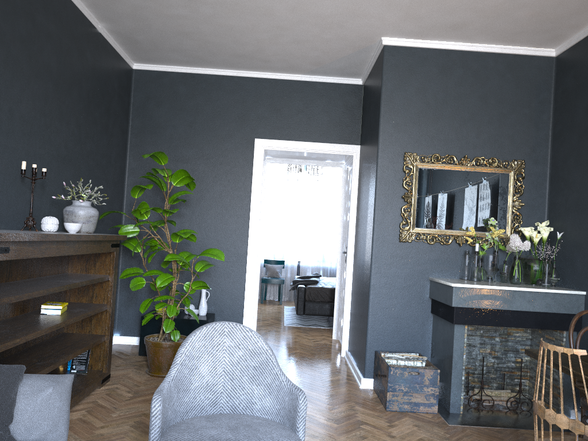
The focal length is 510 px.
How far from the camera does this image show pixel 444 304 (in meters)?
4.02

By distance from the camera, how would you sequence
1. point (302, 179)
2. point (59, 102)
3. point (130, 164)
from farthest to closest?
point (302, 179), point (130, 164), point (59, 102)

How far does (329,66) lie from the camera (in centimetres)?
517

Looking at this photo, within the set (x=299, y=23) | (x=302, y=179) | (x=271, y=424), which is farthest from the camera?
(x=302, y=179)

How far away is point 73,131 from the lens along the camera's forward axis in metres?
4.09

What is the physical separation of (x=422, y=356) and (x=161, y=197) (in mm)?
3120

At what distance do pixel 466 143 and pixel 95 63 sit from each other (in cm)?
330

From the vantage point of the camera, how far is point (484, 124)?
440 centimetres

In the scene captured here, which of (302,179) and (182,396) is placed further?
(302,179)

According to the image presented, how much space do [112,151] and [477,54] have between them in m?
3.52

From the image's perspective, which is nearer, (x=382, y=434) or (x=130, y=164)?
(x=382, y=434)

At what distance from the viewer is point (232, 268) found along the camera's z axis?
547 centimetres

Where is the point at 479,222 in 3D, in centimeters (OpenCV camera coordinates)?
(159, -5, 436)

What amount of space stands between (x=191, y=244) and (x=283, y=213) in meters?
4.68

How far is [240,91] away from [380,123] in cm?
183

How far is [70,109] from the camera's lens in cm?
401

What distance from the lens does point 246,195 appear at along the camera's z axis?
549 centimetres

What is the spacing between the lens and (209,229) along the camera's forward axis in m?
5.48

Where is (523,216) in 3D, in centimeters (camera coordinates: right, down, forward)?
(199, -10, 440)

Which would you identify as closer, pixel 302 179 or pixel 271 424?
pixel 271 424

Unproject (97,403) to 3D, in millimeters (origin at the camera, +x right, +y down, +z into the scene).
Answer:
(-1366, 1214, 3536)

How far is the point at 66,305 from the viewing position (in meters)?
3.56

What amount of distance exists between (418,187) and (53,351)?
121 inches
